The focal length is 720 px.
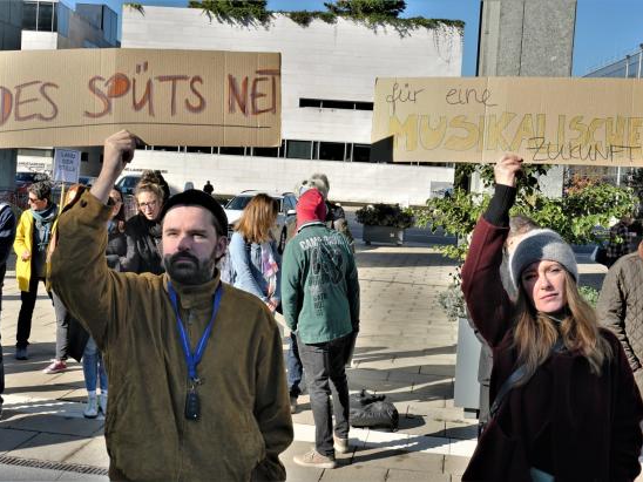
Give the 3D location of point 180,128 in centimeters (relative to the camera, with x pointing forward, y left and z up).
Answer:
(387, 76, 61)

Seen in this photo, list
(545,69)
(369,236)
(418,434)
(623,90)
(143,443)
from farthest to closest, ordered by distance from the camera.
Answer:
1. (369,236)
2. (545,69)
3. (418,434)
4. (623,90)
5. (143,443)

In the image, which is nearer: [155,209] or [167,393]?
[167,393]

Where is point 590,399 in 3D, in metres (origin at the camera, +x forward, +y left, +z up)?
(2.40, -0.89, -0.53)

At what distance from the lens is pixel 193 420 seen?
2.27 m

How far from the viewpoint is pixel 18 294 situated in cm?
1168

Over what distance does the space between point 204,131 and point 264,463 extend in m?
2.04

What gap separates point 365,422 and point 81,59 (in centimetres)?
356

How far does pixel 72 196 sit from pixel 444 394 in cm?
544

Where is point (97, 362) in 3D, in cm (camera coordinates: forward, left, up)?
(602, 187, -102)

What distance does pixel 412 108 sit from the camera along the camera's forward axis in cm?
477

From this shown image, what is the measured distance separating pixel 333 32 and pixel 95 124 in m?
42.2

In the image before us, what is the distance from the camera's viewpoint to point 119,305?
2.30 m

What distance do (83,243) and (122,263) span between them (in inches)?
136

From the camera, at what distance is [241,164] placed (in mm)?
45484

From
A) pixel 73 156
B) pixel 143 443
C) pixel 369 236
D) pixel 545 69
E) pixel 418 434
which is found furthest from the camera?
pixel 369 236

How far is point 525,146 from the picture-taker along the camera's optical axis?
4739 mm

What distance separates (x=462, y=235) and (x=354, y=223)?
27185mm

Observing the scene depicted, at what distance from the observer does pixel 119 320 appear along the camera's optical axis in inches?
90.3

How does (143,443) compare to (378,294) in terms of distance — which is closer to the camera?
(143,443)

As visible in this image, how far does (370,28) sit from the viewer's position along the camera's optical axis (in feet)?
144

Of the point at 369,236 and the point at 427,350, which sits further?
the point at 369,236

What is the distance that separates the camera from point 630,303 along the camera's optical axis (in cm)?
476
